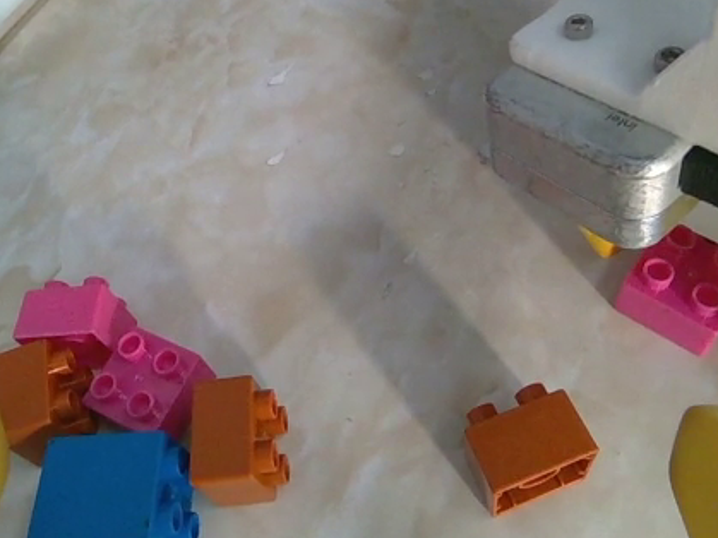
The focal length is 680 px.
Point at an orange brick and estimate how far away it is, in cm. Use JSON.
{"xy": [40, 384], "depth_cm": 22.4}
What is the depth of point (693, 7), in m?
0.13
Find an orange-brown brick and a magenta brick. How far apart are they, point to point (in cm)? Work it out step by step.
Orange-brown brick: pixel (237, 418), depth ≈ 20.4 cm
Magenta brick: pixel (688, 281), depth ≈ 21.7 cm
Difference in the image plane ≈ 15.0 cm
Depth difference = 21.7 - 20.4 = 1.3 cm
Total distance = √(difference in the image plane² + depth difference²) = √(15.0² + 1.3²) = 15.1 cm
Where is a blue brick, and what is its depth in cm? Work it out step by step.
Pixel: (112, 499)
Edge pixels: (36, 496), (191, 496)
Size in the image = 191 - 36 = 155 px
Real size ≈ 4.6 cm
Distance = focal length · real size / size in the image = 680 · 4.6 / 155 = 20.2 cm
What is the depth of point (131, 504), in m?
0.19
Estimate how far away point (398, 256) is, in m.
0.27
